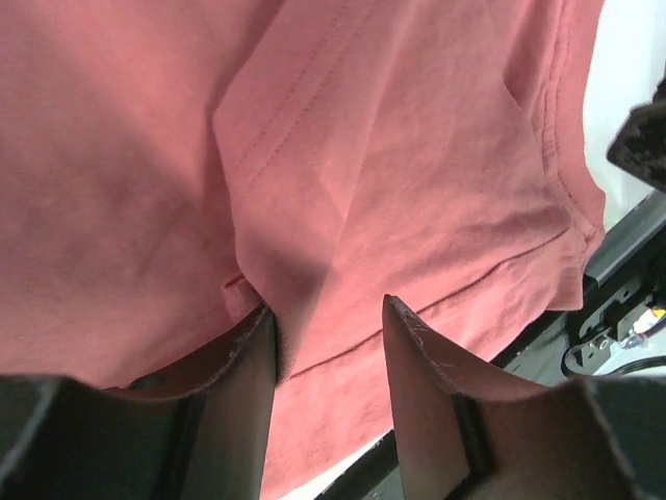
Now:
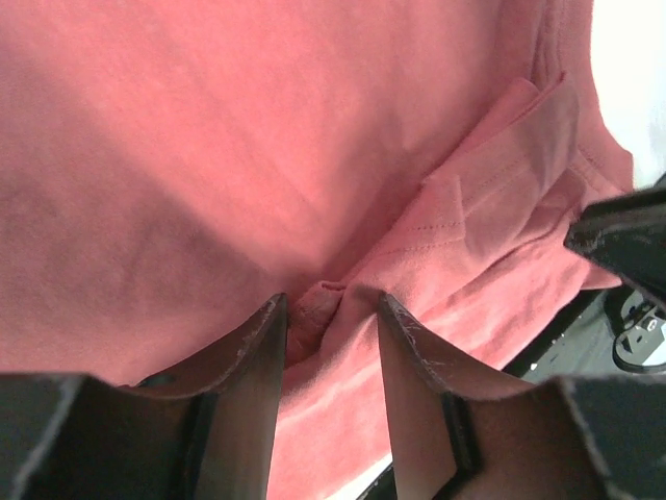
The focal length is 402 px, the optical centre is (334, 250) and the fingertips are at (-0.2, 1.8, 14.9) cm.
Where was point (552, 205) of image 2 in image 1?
[536, 229]
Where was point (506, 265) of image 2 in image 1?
[486, 282]
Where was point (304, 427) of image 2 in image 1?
[284, 419]
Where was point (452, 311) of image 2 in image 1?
[434, 321]
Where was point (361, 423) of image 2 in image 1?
[338, 419]
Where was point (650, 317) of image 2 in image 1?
[603, 336]
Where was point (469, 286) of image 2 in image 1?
[452, 300]
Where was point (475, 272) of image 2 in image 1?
[455, 287]
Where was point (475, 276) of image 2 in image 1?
[455, 291]
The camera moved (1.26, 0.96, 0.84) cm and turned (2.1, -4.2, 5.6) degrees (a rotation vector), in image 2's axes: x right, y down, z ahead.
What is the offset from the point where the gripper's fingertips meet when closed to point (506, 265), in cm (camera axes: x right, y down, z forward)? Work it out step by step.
Same point in image 1: (486, 282)
Lens distortion: small
With the camera's turn undone = (486, 282) rotated by (-2.1, 4.2, -5.6) degrees = (524, 281)
Disparity in x = 524 - 506 = 18 px
Pixels from centre = 524 - 334 = 190 px
Depth = (focal length × move right - pixels from centre × move ahead) / disparity = (402 × 1.26 - 190 × 0.84) / 18 = (506.52 - 159.6) / 18 = 346.92 / 18 = 19.3 cm
Right of the camera = (x - centre x) × depth / focal length = (506 - 334) × 19.3 / 402 = 8.3 cm
Down from the camera = (y - centre y) × depth / focal length = (265 - 250) × 19.3 / 402 = 0.7 cm
From the fingertips = (right, down, depth) - fingertips = (8.3, 0.7, 19.3) - (-0.2, 1.8, 14.9) = (8.5, -1.1, 4.4) cm
Between the fingers? no
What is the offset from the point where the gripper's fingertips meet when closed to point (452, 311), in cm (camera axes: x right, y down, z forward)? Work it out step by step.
Same point in image 1: (434, 321)
Lens distortion: small
With the camera's turn undone = (434, 321) rotated by (-2.1, 4.2, -5.6) degrees = (474, 326)
Disparity in x = 474 - 452 = 22 px
Pixels from centre = 474 - 334 = 140 px
Depth = (focal length × move right - pixels from centre × move ahead) / disparity = (402 × 1.26 - 140 × 0.84) / 22 = (506.52 - 117.6) / 22 = 388.92 / 22 = 17.7 cm
Right of the camera = (x - centre x) × depth / focal length = (452 - 334) × 17.7 / 402 = 5.2 cm
Down from the camera = (y - centre y) × depth / focal length = (311 - 250) × 17.7 / 402 = 2.7 cm
From the fingertips = (right, down, depth) - fingertips = (5.2, 2.7, 17.7) - (-0.2, 1.8, 14.9) = (5.4, 0.9, 2.8) cm
Between the fingers? no
